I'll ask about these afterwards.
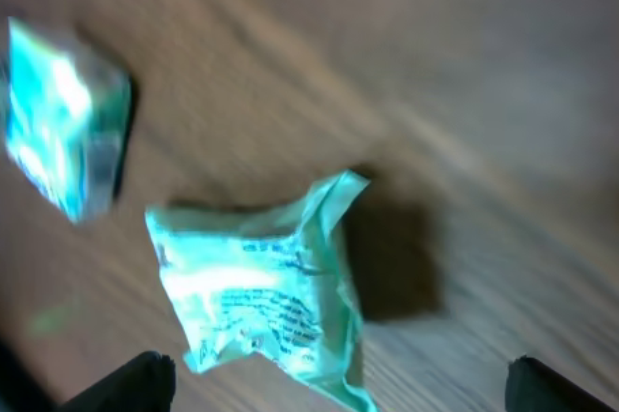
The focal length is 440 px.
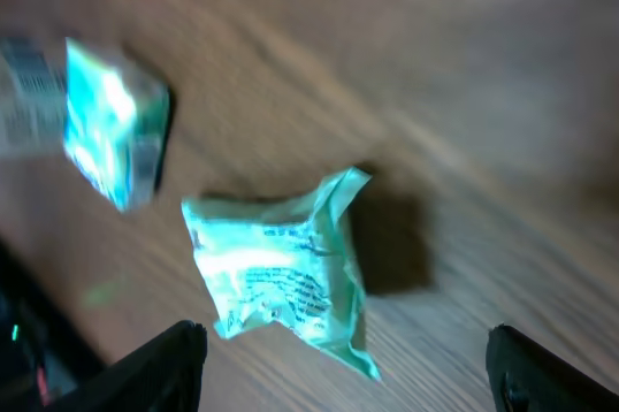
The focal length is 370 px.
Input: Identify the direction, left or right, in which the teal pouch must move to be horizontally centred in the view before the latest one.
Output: right
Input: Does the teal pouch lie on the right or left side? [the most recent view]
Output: left
